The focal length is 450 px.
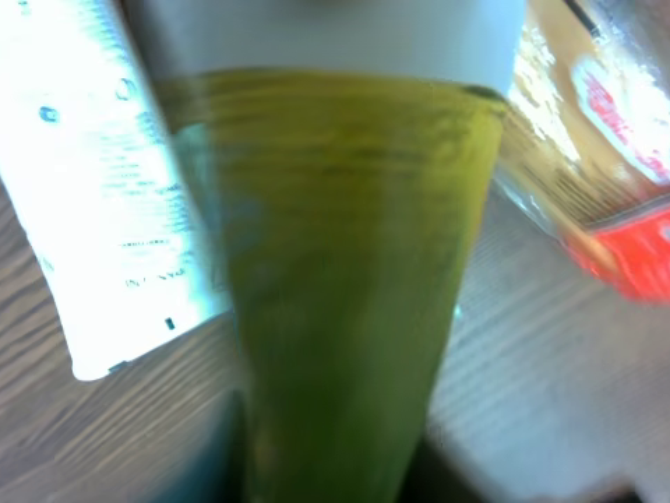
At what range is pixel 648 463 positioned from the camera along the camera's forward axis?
0.992 feet

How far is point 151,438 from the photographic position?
0.240m

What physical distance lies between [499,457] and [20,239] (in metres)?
0.285

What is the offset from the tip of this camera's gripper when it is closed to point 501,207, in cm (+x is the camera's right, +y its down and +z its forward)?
(7.9, -5.4, 11.2)

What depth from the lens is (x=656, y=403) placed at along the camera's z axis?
0.278 m

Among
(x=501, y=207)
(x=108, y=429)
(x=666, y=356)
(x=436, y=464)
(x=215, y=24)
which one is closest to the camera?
(x=436, y=464)

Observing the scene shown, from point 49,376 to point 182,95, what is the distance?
0.501 ft

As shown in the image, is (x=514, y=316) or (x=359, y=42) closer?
(x=359, y=42)

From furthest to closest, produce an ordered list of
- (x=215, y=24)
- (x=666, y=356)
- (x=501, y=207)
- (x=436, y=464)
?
(x=666, y=356) → (x=501, y=207) → (x=215, y=24) → (x=436, y=464)

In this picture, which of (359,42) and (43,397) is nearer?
(359,42)

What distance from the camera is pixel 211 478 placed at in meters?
0.066

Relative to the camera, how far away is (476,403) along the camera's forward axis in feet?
0.851

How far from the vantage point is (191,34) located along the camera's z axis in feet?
0.526

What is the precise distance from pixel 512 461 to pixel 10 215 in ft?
0.994

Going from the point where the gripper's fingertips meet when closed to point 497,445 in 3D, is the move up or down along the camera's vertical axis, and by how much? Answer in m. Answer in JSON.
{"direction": "down", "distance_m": 0.083}

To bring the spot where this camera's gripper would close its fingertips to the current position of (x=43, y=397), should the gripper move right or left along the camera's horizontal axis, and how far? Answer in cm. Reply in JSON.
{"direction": "left", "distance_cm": 14.2}

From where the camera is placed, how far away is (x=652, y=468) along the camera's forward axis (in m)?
0.305

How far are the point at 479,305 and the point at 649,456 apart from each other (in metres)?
0.183

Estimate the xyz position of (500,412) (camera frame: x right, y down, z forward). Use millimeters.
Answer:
(95, 93, 265)

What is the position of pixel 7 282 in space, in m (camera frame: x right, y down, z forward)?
(-0.143, 0.014, 0.190)

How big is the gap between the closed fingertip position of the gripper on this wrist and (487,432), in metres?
0.212

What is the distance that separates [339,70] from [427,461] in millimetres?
139

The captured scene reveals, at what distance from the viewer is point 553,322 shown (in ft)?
0.788

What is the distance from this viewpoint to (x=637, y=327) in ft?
0.818

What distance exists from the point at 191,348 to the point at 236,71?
5.10 inches

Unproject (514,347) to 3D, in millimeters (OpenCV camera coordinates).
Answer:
(95, 51, 244)

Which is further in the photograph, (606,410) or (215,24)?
(606,410)
